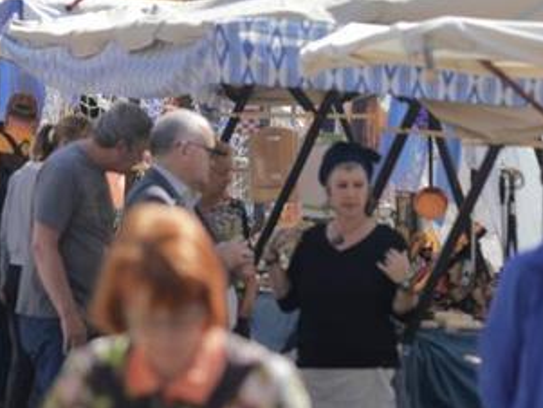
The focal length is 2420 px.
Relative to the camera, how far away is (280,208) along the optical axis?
10.5 m

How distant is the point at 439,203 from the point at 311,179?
3.09m

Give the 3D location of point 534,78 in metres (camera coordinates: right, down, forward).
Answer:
(1.04, -0.50, 9.71)

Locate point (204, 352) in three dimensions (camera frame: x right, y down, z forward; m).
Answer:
(-0.13, 0.28, 4.60)

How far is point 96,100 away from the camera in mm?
16278

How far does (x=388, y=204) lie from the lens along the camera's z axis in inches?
534

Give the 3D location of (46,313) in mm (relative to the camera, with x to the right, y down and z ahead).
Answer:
(-947, 460, 10167)

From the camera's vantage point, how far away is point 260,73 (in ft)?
32.0

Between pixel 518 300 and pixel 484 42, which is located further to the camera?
pixel 484 42

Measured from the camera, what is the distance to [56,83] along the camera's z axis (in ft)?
41.3

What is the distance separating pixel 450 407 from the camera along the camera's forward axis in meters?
9.27

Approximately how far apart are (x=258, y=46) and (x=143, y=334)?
529 centimetres

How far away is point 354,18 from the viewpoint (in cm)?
1010

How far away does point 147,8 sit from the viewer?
1298 centimetres

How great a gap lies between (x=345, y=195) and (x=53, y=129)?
12.0 ft

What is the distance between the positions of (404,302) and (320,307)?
0.31 m

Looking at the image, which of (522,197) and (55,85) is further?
(522,197)

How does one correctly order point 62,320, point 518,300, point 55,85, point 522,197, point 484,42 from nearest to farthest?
1. point 518,300
2. point 484,42
3. point 62,320
4. point 55,85
5. point 522,197

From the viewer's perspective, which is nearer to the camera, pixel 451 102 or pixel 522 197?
pixel 451 102

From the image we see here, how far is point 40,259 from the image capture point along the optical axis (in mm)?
9470

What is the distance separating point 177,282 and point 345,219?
441 centimetres

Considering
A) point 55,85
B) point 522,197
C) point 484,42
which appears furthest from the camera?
point 522,197

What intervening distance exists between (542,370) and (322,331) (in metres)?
3.10
